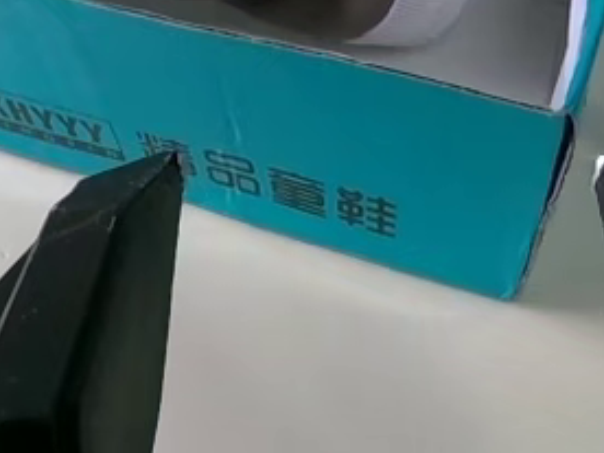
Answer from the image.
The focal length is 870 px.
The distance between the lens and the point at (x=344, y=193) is 22 centimetres.
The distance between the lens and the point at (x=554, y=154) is 18 centimetres.
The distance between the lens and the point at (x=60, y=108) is 24 centimetres.
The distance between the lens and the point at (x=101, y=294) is 7 centimetres.
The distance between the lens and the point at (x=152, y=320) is 8 centimetres.
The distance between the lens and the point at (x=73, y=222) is 8 centimetres.
